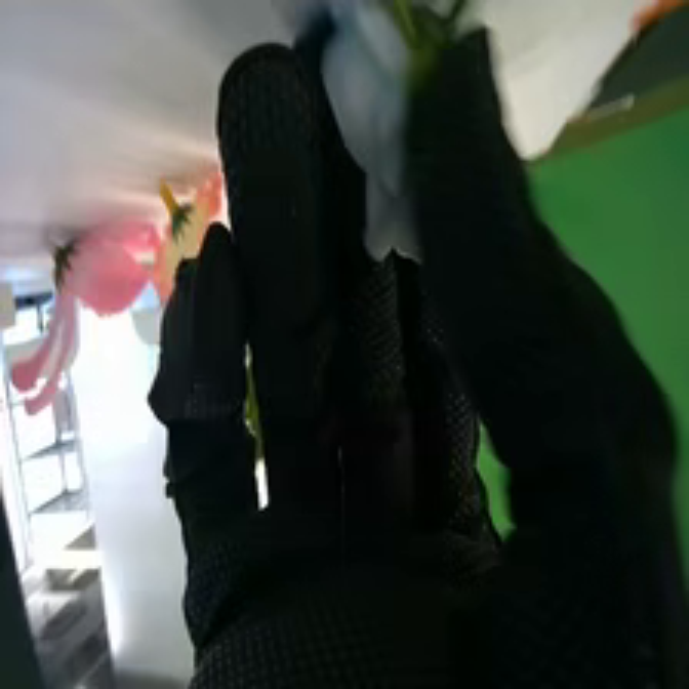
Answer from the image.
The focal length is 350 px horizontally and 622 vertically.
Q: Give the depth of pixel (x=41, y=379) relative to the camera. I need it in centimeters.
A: 16.3
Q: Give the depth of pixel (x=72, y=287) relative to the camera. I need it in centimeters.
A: 16.5
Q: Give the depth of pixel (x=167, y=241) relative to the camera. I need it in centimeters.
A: 14.7
